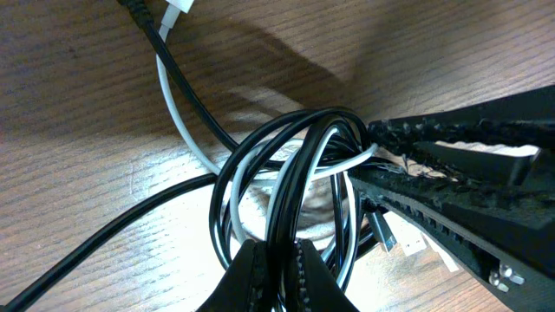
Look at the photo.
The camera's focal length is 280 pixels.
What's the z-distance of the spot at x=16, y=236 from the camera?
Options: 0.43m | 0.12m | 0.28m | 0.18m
0.12m
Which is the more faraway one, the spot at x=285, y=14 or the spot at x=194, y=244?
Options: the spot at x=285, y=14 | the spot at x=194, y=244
the spot at x=194, y=244
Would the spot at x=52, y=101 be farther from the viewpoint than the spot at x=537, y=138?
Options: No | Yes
Yes
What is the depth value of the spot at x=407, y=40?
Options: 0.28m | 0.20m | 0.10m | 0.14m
0.14m
